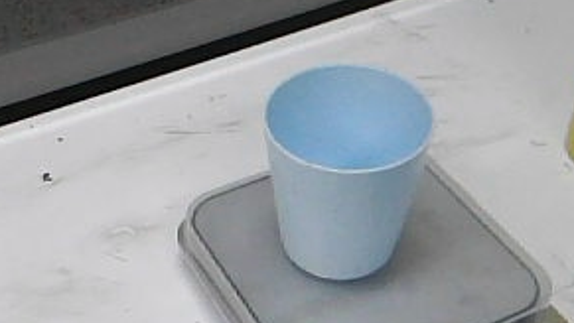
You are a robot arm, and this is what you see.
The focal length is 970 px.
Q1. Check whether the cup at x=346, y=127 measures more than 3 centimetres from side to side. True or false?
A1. true

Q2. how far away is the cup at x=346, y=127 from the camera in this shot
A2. 461 millimetres, roughly.

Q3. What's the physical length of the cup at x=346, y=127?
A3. Probably 99 millimetres.

